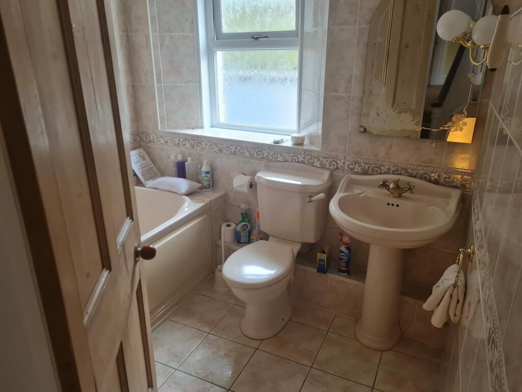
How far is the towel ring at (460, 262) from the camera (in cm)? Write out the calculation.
Edge pixels: (466, 249), (455, 286)
Actual size ≈ 15.0 cm
Size in pixels = √((466 − 455)² + (286 − 249)²) = 39 px
Focal length ≈ 390 px
Depth = focal length × actual size ÷ size in pixels = 390 × 15.0 ÷ 39 = 150.0 cm
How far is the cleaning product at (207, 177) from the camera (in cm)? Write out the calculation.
Edge pixels: (205, 160), (207, 190)
Actual size ≈ 21.1 cm
Size in pixels = √((207 − 205)² + (190 − 160)²) = 30 px
Depth = focal length × actual size ÷ size in pixels = 390 × 21.1 ÷ 30 = 274.3 cm
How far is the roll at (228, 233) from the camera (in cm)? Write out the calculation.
Edge pixels: (228, 221), (228, 243)
Actual size ≈ 14.9 cm
Size in pixels = 243 − 221 = 22 px
Depth = focal length × actual size ÷ size in pixels = 390 × 14.9 ÷ 22 = 264.1 cm
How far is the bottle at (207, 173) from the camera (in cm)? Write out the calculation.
Edge pixels: (205, 160), (207, 190)
Actual size ≈ 20.9 cm
Size in pixels = √((207 − 205)² + (190 − 160)²) = 30 px
Depth = focal length × actual size ÷ size in pixels = 390 × 20.9 ÷ 30 = 271.7 cm
